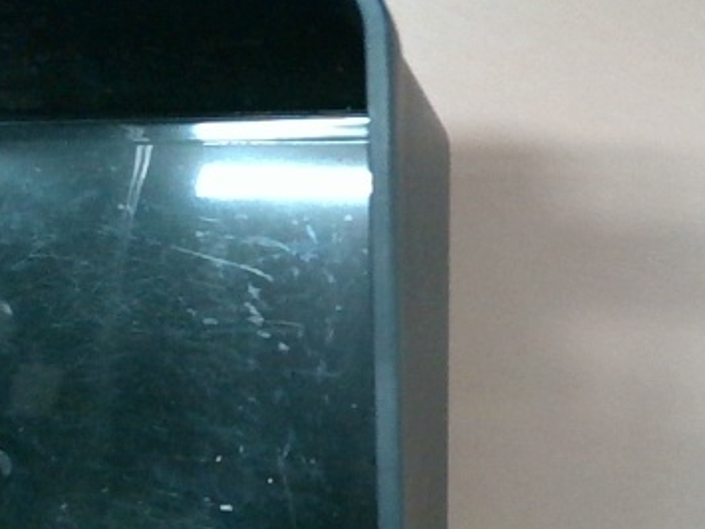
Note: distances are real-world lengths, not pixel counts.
Q1. So how far is the spot at pixel (x=686, y=134) from the spot at pixel (x=602, y=72)? Reply in plain English.
A1. The distance of the spot at pixel (x=686, y=134) from the spot at pixel (x=602, y=72) is about 1.5 inches.

Q2. Estimate how far from the lens the spot at pixel (x=602, y=72) is. Reply in plain English.
A2. The depth at the spot at pixel (x=602, y=72) is 10.6 inches.

Q3. Work out which of the spot at pixel (x=171, y=398) and the spot at pixel (x=179, y=86) is closer to the camera. Reply in plain English.
A3. The spot at pixel (x=171, y=398) and the spot at pixel (x=179, y=86) differ in depth, and the closer of them is the spot at pixel (x=179, y=86).

Q4. What's the camera depth reading for the spot at pixel (x=698, y=506)? Reply in plain English.
A4. From the lens, the spot at pixel (x=698, y=506) is about 11.2 inches away.

Q5. Depth to the spot at pixel (x=90, y=217), please. Reply in plain English.
A5. Seen from the camera, the spot at pixel (x=90, y=217) lies at a depth of 10.1 inches.

